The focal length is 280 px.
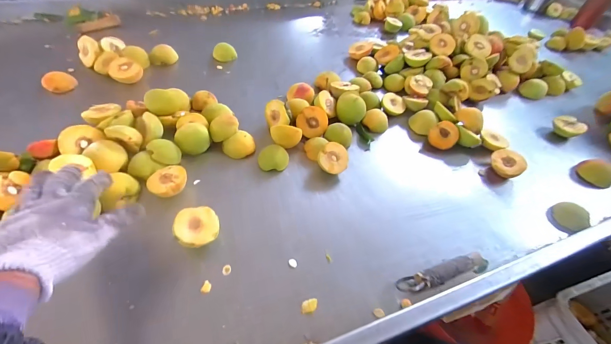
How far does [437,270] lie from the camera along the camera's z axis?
16.03 inches

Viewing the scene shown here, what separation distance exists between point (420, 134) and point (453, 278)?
12.29 inches

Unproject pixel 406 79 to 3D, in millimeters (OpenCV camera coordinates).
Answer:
(250, -228, 698)

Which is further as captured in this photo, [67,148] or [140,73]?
[140,73]

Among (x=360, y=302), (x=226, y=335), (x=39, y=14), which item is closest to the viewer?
(x=226, y=335)

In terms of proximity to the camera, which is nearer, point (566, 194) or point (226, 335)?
point (226, 335)

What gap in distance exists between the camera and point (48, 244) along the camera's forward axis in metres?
0.271

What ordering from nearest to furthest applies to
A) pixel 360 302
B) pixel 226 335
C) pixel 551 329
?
pixel 226 335 → pixel 360 302 → pixel 551 329

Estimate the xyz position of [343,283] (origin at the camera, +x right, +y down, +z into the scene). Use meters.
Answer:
(0.055, 0.163, 0.412)

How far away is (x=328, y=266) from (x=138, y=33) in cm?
82.1

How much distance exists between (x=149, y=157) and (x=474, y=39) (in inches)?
31.93

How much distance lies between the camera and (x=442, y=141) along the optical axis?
0.588 meters

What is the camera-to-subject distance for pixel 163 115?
21.64 inches

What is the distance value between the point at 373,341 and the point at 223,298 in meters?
0.198

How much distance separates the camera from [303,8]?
104.8 cm

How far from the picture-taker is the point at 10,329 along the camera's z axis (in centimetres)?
21.9

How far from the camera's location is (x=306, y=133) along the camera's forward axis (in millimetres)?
573

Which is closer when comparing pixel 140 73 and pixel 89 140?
pixel 89 140

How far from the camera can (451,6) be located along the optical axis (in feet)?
3.878

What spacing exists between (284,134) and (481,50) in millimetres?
575

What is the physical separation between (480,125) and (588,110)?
0.374m

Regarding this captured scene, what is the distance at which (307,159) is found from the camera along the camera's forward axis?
1.822ft

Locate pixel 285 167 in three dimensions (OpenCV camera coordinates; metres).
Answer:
(-0.038, -0.009, 0.534)
